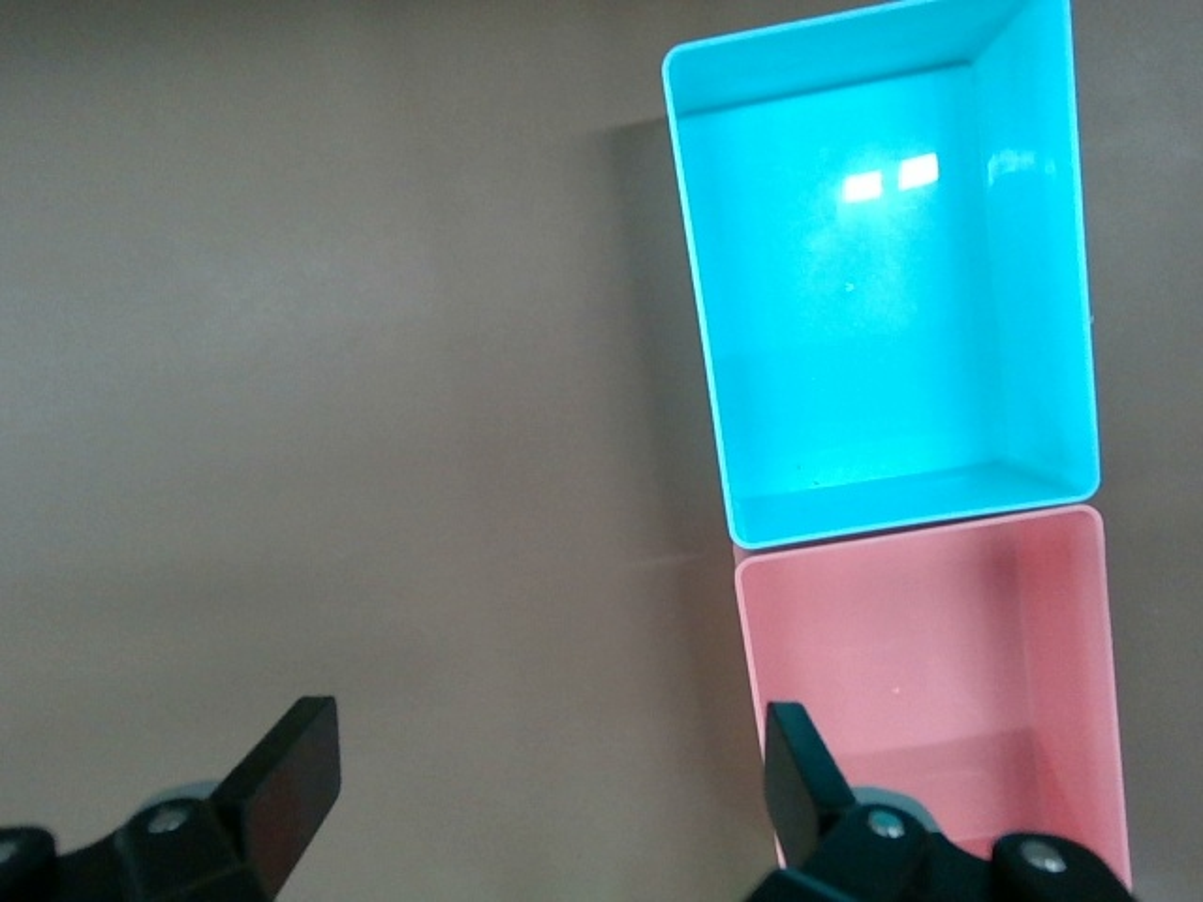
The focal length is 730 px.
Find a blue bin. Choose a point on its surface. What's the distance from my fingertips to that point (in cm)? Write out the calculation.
Where the fingertips would meet: pixel (558, 718), depth ~ 16.4 cm
Blue bin: pixel (878, 158), depth ~ 53.1 cm
Forward = object depth - fingertip depth = 53.1 - 16.4 = 36.7 cm
Right of the fingertips ~ 21.1 cm
Down from the fingertips ~ -27.7 cm
Straight-line distance = sqrt(forward**2 + right**2 + down**2) = sqrt(36.7**2 + 21.1**2 + (-27.7)**2) = 50.6 cm
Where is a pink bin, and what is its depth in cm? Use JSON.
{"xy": [946, 649], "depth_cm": 58.2}
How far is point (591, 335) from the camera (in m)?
0.563
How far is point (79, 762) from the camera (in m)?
0.647
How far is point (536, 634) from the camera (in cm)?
60.2
